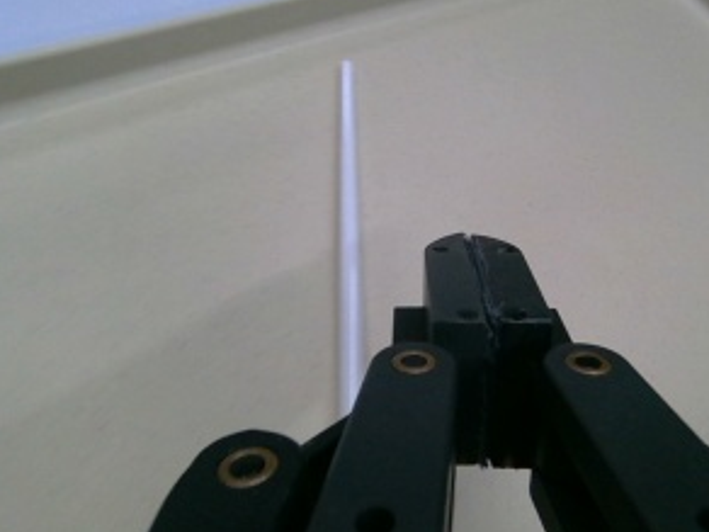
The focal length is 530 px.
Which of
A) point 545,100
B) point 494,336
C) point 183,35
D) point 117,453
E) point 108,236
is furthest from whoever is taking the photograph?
point 545,100

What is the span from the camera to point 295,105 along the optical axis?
0.544ft

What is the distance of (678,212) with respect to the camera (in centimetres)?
18.1

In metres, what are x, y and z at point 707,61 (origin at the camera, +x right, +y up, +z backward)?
(0.169, 0.098, -0.234)

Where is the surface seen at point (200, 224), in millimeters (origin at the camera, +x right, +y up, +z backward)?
(-39, 10, -140)

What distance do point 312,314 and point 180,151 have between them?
0.06m

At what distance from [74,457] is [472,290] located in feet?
0.28

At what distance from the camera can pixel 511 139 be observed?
180mm

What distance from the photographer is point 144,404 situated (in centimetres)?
11.7

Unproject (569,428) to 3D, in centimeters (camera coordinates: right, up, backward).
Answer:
(2.7, -2.0, -6.2)

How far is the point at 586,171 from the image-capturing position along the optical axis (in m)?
0.18

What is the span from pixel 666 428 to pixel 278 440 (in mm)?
45

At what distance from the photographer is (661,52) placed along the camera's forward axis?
8.99 inches

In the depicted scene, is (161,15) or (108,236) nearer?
(108,236)

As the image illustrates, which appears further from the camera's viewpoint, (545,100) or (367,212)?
(545,100)

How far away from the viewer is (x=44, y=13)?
0.17 meters

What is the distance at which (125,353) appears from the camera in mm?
121

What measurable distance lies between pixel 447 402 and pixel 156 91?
0.434 feet

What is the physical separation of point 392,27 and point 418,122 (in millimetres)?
45

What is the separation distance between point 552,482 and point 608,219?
0.413ft

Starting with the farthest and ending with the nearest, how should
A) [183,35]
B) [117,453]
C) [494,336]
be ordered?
1. [183,35]
2. [117,453]
3. [494,336]

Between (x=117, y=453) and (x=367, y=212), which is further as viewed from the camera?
(x=367, y=212)

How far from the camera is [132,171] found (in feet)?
0.47
